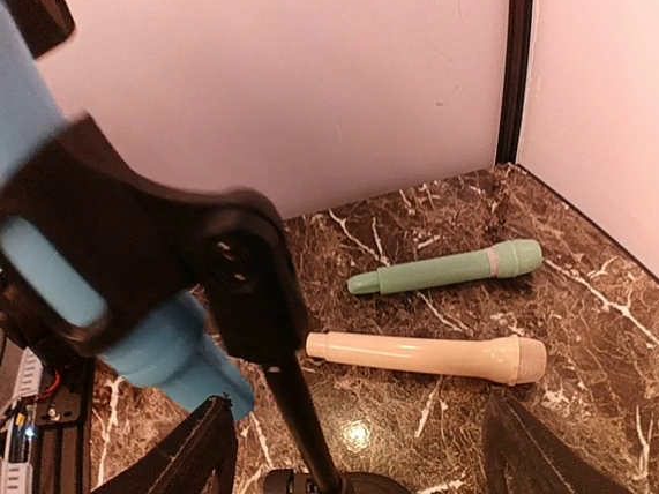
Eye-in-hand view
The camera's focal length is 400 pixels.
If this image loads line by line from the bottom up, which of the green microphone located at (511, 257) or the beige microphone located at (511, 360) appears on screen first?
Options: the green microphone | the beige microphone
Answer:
the beige microphone
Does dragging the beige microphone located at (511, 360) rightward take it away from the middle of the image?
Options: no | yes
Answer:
yes
